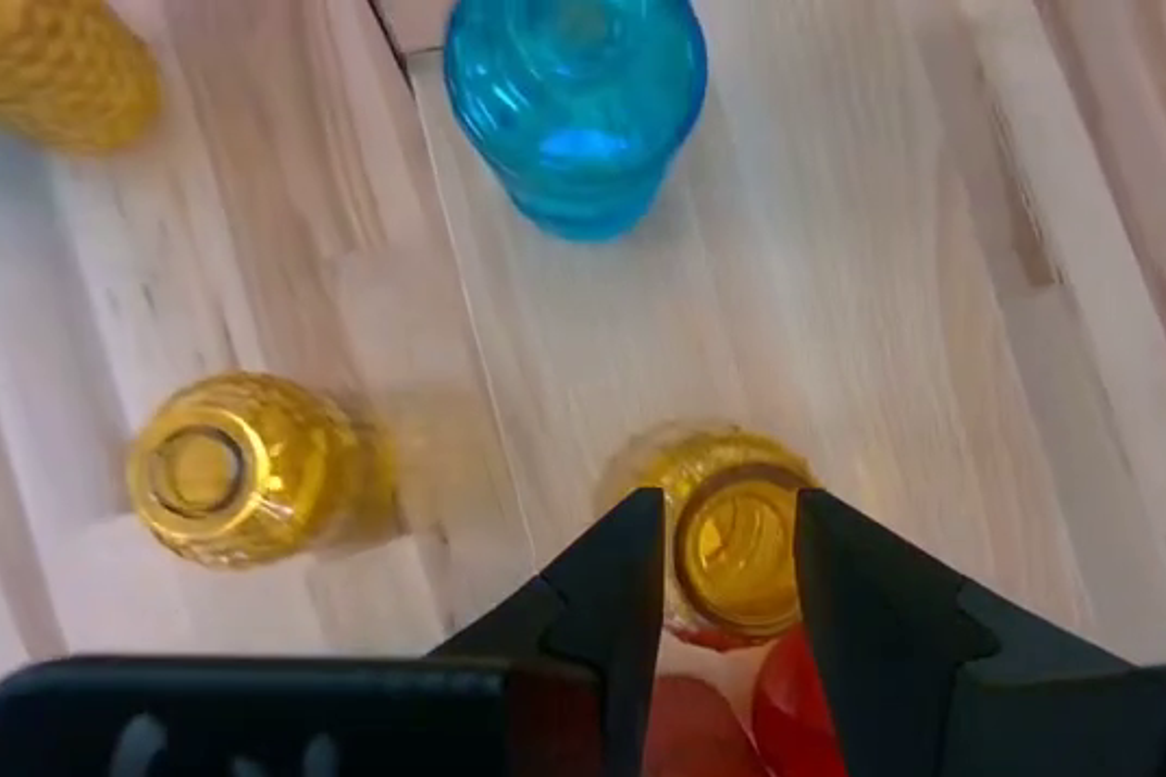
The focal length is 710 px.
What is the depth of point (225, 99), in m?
0.295
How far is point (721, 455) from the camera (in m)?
0.148
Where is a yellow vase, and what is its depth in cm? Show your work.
Pixel: (257, 469)
Edge pixels: (235, 375), (276, 558)
Apparent size = sqrt((276 - 235)^2 + (558 - 375)^2) = 188 px
True size: about 5.6 cm
Depth = focal length * true size / apparent size = 710 * 5.6 / 188 = 21.1 cm
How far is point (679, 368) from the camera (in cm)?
25.9
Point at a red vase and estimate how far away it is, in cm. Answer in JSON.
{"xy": [792, 730], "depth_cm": 20.9}
